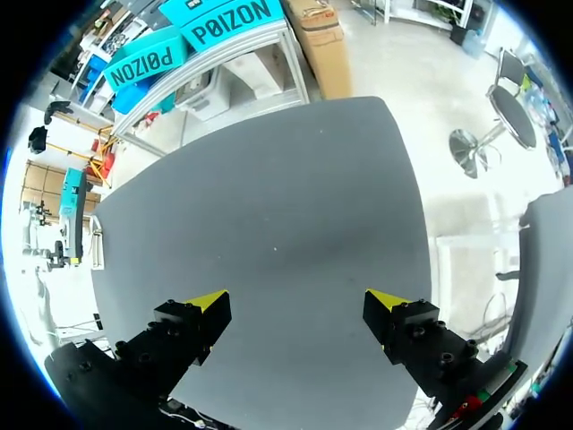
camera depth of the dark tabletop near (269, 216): 27 centimeters
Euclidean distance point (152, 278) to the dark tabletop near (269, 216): 32 centimeters
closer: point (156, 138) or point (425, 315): point (425, 315)
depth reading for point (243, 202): 28 centimeters
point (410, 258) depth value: 22 centimeters
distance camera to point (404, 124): 89 centimeters
